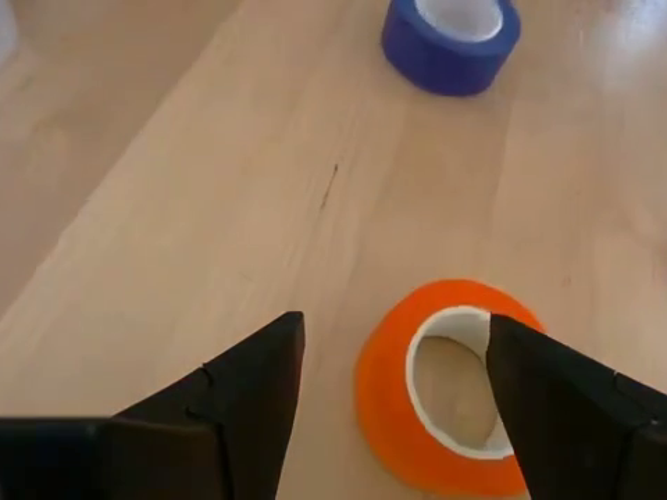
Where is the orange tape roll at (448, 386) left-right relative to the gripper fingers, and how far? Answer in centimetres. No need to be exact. Around 2cm right.
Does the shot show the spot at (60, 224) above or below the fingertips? The spot at (60, 224) appears above the fingertips in the shot.
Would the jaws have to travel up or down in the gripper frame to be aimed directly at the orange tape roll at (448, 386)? Move down.
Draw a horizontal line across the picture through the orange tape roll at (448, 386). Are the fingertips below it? No.
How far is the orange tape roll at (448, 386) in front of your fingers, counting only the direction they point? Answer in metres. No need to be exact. Something like 0.03m.
